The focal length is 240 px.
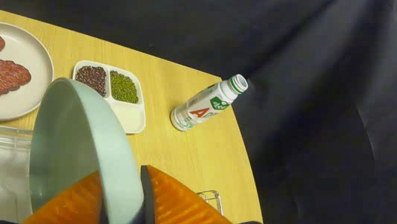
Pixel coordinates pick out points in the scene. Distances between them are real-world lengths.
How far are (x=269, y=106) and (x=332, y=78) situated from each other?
0.959ft

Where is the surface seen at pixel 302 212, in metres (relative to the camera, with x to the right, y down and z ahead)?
(0.463, 0.486, 0.870)

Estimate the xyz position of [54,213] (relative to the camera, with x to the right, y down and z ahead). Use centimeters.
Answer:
(-5.7, 5.4, 8.4)

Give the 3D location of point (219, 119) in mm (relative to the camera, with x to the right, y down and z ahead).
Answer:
(59, 25, 684)

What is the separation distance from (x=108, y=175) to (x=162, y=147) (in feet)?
1.309

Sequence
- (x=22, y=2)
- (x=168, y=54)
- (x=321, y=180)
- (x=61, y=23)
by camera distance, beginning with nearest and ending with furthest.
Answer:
(x=22, y=2) < (x=61, y=23) < (x=168, y=54) < (x=321, y=180)

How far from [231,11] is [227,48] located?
6.91 inches

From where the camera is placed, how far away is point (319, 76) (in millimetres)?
854

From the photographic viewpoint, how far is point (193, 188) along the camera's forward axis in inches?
20.01

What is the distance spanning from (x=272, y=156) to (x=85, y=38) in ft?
2.843

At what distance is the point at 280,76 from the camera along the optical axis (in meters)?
0.934

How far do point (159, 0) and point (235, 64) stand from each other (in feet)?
1.566

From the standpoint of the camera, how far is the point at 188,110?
0.509 metres

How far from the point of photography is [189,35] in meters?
0.710

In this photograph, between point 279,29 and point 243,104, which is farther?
point 243,104

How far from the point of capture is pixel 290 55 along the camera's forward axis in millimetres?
898

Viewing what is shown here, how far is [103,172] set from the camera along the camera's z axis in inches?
3.91

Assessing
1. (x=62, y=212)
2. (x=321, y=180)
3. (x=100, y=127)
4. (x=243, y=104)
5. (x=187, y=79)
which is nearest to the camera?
(x=62, y=212)

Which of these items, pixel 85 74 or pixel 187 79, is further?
pixel 187 79

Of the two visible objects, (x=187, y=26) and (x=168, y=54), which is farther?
(x=168, y=54)

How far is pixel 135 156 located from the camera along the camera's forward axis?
1.436 ft

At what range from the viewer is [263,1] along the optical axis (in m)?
0.676

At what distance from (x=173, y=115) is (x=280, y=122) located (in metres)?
0.583
